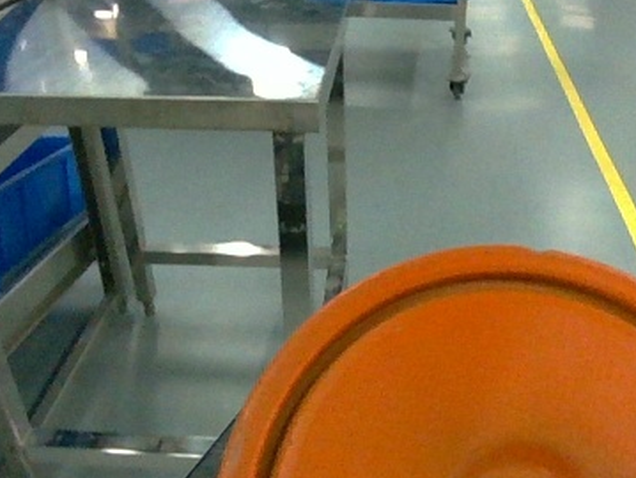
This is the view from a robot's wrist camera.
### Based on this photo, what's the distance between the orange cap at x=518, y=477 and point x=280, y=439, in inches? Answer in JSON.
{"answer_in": 0.9}

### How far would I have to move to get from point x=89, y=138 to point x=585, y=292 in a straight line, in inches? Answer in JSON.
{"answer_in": 59.7}

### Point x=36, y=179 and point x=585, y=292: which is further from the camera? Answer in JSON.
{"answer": "point x=36, y=179"}

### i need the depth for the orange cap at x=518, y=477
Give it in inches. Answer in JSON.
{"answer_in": 2.8}

